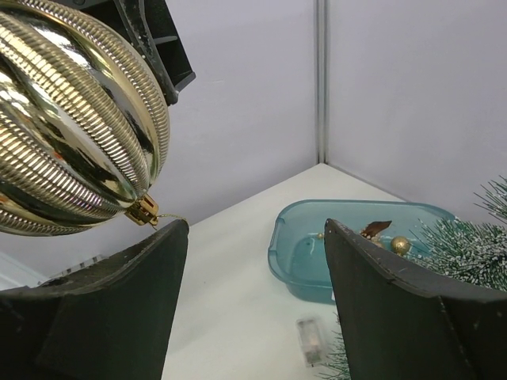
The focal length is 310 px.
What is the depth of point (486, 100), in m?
0.59
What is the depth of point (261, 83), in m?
0.81
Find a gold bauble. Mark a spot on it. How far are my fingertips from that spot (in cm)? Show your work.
Where the fingertips would meet: pixel (254, 227), depth: about 14.9 cm
Gold bauble: pixel (400, 245), depth: about 64.0 cm
Ahead = object depth - fingertip depth = 64.0 - 14.9 = 49.1 cm
Right of the fingertips: about 29.9 cm
Down from the fingertips: about 9.4 cm
Straight-line distance = sqrt(ahead^2 + right^2 + down^2) = sqrt(49.1^2 + 29.9^2 + 9.4^2) = 58.3 cm
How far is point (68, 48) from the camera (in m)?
0.08
